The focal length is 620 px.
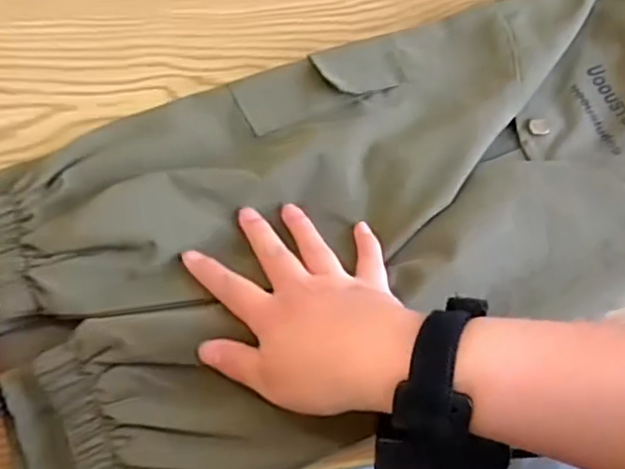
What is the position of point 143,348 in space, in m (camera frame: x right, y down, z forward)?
(-0.086, 0.062, 0.358)

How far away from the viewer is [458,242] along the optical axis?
0.381 m

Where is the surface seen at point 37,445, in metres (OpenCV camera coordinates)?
(-0.137, 0.109, 0.355)

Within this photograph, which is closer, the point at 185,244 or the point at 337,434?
the point at 337,434

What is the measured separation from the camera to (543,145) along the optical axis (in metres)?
0.428

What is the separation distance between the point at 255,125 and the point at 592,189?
0.751 ft

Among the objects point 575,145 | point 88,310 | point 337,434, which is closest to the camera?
point 337,434

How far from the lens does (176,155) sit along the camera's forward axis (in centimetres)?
42.5

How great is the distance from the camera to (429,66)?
450mm

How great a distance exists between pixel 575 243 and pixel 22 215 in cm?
33.5

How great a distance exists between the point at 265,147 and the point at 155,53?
13.8cm

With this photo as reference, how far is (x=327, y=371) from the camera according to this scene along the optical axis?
0.296 m

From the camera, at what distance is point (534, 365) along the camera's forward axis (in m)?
0.254

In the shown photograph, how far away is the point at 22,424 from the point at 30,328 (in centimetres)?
6.2

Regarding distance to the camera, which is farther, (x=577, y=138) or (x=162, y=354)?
(x=577, y=138)

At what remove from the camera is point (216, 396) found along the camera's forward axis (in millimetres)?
352

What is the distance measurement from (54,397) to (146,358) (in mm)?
47

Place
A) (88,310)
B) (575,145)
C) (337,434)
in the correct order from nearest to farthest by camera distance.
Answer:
1. (337,434)
2. (88,310)
3. (575,145)

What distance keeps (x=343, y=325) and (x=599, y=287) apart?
172 millimetres

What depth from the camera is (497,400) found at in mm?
258

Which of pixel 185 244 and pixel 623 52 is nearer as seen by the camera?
pixel 185 244

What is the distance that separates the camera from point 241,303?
36.6 cm

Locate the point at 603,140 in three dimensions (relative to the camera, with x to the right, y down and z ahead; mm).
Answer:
(212, -70, 424)
